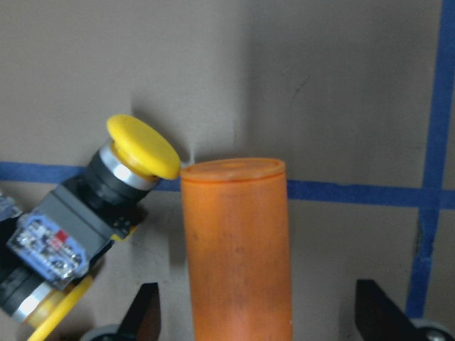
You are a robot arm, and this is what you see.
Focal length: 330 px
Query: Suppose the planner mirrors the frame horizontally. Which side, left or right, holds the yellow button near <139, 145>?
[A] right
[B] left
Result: A
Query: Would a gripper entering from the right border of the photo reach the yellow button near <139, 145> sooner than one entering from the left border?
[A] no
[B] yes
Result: A
